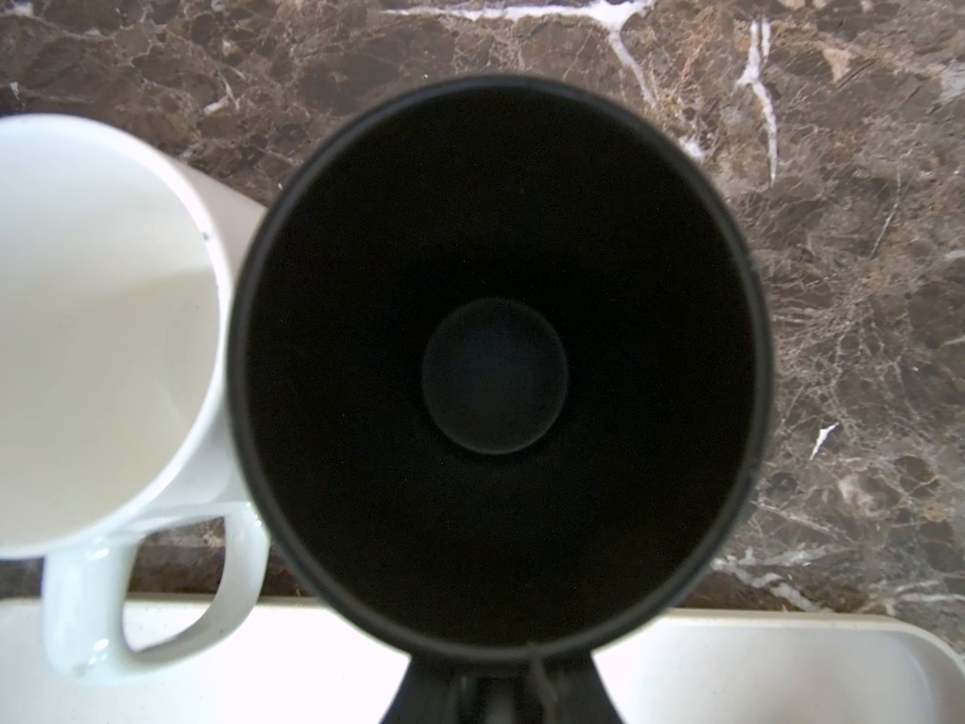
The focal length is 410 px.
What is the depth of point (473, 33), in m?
0.179
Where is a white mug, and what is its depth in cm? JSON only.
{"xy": [87, 245], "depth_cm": 11.0}
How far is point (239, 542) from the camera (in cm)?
14.3
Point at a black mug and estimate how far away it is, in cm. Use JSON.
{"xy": [500, 345], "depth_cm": 15.8}
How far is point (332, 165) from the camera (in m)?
0.067
